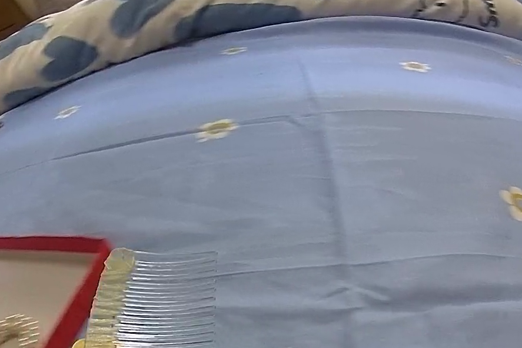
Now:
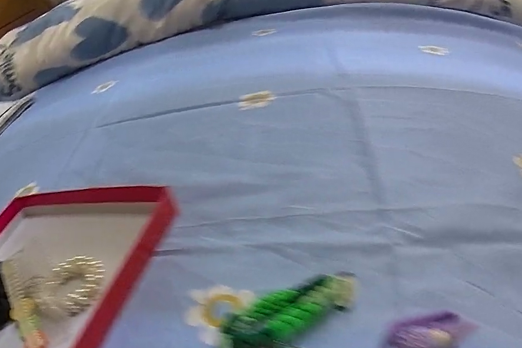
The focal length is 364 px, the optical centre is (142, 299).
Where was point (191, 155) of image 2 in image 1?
[140, 197]
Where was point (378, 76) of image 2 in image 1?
[352, 98]
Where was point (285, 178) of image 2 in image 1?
[236, 227]
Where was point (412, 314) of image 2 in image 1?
out of view
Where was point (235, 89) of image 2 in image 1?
[196, 117]
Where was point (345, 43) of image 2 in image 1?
[319, 61]
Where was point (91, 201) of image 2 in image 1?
[35, 249]
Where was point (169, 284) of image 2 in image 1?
out of view
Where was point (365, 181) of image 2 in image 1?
[326, 230]
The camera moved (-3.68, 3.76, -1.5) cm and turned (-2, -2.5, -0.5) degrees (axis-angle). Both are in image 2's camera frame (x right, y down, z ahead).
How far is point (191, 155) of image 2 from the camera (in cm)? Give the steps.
Same point in image 1: (140, 197)
Lens distortion: too large to triangulate
Estimated depth ≈ 35.0 cm
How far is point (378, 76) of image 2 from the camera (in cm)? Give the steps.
Same point in image 1: (352, 98)
Lens distortion: too large to triangulate
Estimated depth ≈ 31.6 cm
